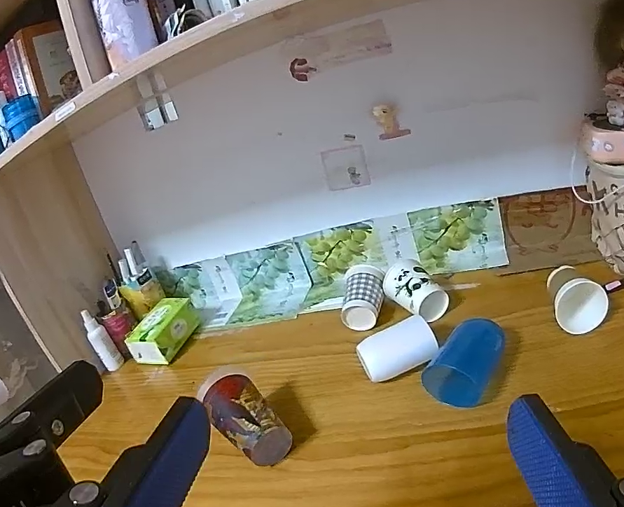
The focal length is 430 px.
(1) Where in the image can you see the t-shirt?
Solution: I can't spot any t-shirt.
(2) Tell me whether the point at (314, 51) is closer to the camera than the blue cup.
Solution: no
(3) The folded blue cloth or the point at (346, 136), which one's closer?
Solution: This image doesn't seem to have a folded blue cloth in it.
